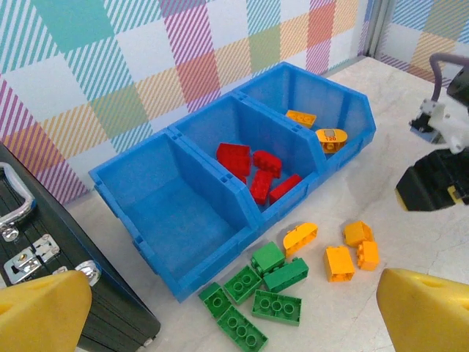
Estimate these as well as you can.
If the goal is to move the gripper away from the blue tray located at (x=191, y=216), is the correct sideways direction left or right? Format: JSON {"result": "right"}
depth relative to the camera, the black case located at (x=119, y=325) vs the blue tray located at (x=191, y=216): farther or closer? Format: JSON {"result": "closer"}
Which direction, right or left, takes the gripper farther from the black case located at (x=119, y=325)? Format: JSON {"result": "right"}
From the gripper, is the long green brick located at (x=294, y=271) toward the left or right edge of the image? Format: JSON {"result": "right"}
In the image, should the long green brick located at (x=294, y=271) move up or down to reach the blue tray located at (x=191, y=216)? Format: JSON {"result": "up"}
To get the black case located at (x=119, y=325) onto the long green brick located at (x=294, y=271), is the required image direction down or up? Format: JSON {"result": "up"}
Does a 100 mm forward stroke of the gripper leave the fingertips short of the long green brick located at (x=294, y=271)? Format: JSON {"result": true}
